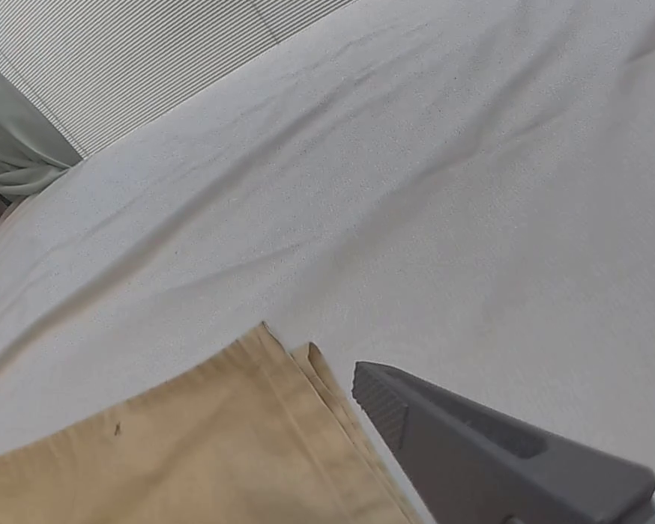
Order point (112,336) and point (182,67) by distance to the camera: which is closest? Tell me briefly.
Answer: Point (112,336).
What's the distance to point (64,164) from the camera position? Tell me briefly.
Answer: 95.7 cm, roughly.
State how much farther from the camera point (73,68) is than point (348,213). Answer in a sentence.
Answer: My estimate is 49.8 cm.
For this image, determine the depth of point (179,100). Tell me briefly.
Answer: Approximately 98.4 cm.
what's the real distance point (73,68) to point (64,164)
Tell me briefly.
Answer: About 30.4 cm, straight-line.
Give me the depth of point (72,104). Tell me briefly.
Answer: Roughly 90.7 cm from the viewpoint.
If I drew a straight line from point (348,213) to point (182,67), how long would it be? Tell me briefly.
Answer: Somewhere around 85.7 cm.
How far is it from point (179,100) over to point (112,336)? Tell me briefly.
Answer: Roughly 85.3 cm in a straight line.
